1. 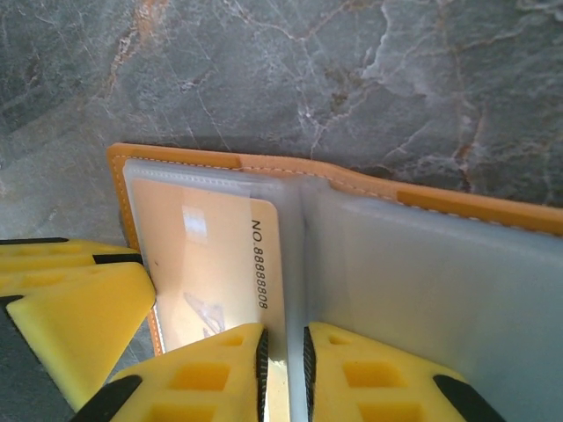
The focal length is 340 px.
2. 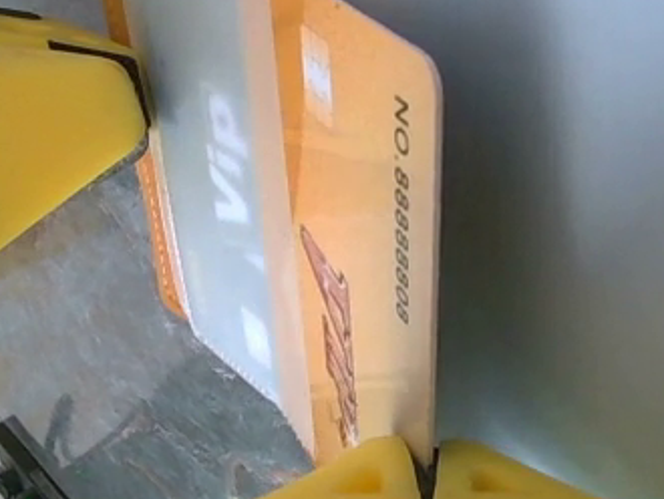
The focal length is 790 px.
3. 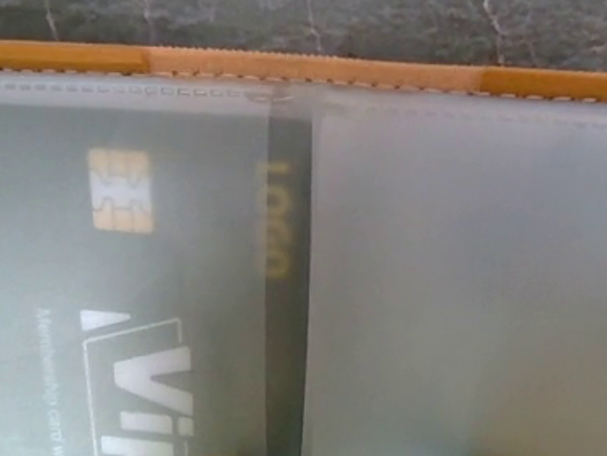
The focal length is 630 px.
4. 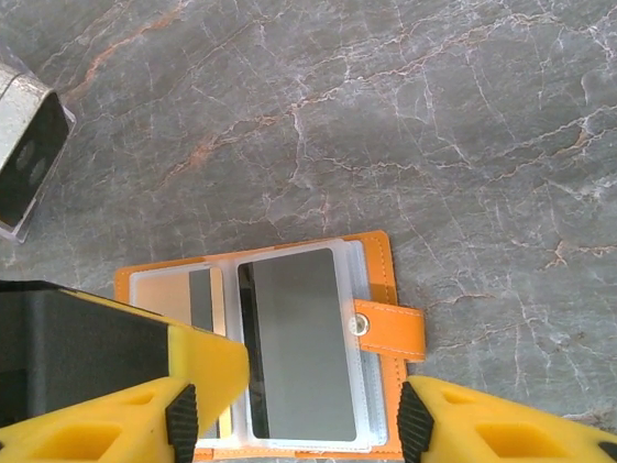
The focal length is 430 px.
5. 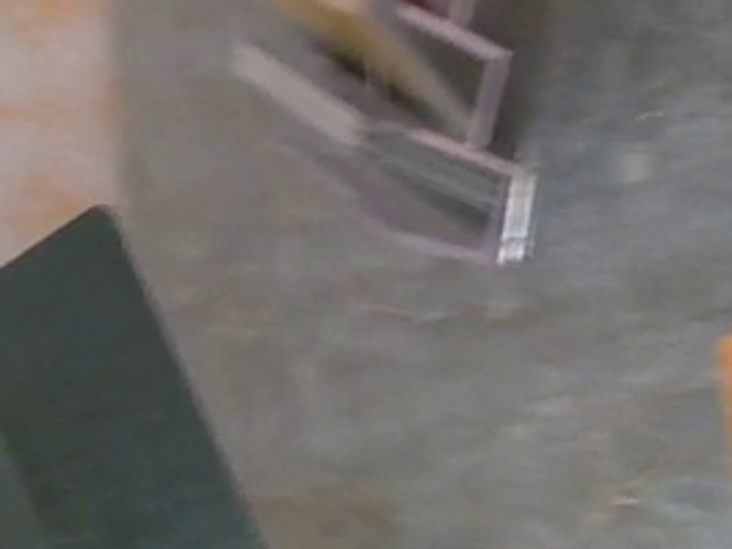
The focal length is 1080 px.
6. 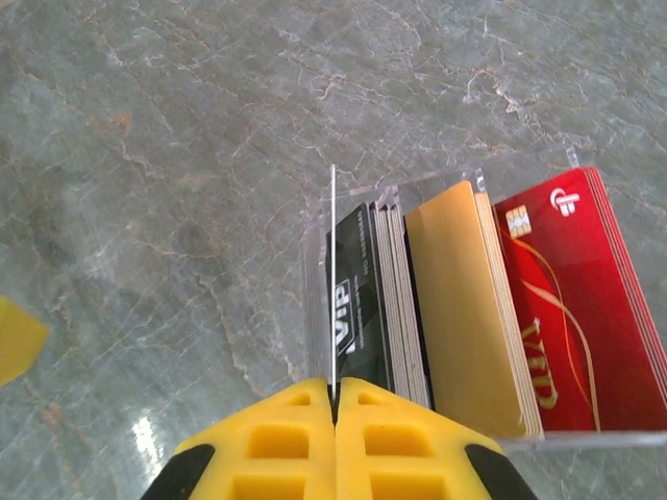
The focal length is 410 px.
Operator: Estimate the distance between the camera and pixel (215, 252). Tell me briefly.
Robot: The camera is separated from pixel (215, 252) by 22.6 centimetres.
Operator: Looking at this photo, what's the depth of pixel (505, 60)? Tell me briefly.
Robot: The distance from the camera to pixel (505, 60) is 24.6 centimetres.
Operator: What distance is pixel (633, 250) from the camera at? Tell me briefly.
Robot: Pixel (633, 250) sits 19.7 centimetres from the camera.
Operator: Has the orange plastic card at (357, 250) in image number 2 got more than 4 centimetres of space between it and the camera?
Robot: yes
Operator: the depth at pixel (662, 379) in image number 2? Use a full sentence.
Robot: Along the camera's viewing axis, pixel (662, 379) in image number 2 is 8.0 centimetres out.
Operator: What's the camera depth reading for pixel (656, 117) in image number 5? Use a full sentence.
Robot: Pixel (656, 117) in image number 5 lies at roughly 26.4 centimetres from the camera.
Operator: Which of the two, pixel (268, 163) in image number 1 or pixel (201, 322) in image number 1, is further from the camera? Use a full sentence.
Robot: Of pixel (268, 163) in image number 1 and pixel (201, 322) in image number 1, the more distant from the viewpoint is pixel (201, 322) in image number 1.
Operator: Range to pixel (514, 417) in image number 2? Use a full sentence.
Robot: By my estimate, pixel (514, 417) in image number 2 is 10.3 centimetres from the camera.
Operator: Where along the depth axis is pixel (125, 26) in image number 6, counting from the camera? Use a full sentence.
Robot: The depth at pixel (125, 26) in image number 6 is 30.3 centimetres.
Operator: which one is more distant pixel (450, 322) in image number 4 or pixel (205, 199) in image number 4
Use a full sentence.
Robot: Measured from the camera, the farther of pixel (450, 322) in image number 4 and pixel (205, 199) in image number 4 is pixel (205, 199) in image number 4.
